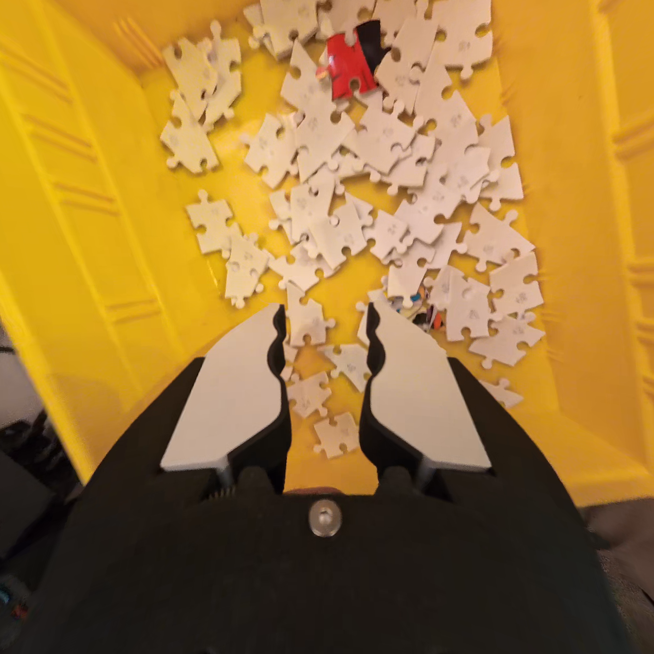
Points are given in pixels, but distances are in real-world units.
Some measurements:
Query: Point (23,92) is how far from point (163,81)?
Result: 80 millimetres
Query: Point (640,569) is how far from point (183,439)?
Result: 372 millimetres
Query: Point (356,69) is how far from point (200,164)?
Result: 97 millimetres
Query: Estimate how far from the lens point (163,81) is.
Result: 154 millimetres
